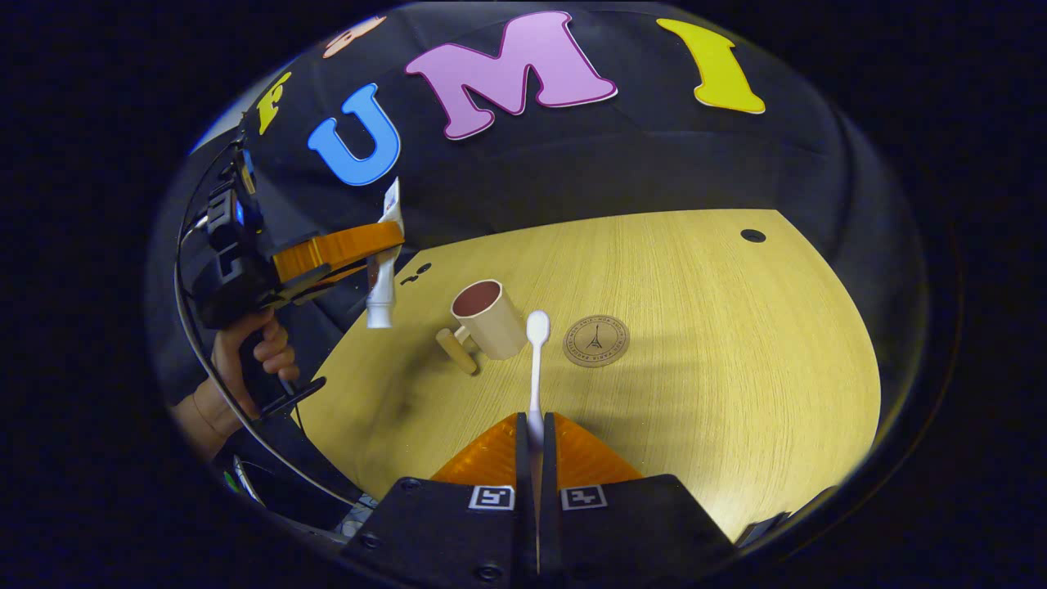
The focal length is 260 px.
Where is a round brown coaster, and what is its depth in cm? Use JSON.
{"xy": [598, 336], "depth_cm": 33.9}
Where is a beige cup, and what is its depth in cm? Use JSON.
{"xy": [485, 312], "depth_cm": 30.9}
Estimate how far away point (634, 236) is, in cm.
49.0
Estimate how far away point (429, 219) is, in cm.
70.9
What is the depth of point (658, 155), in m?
0.413
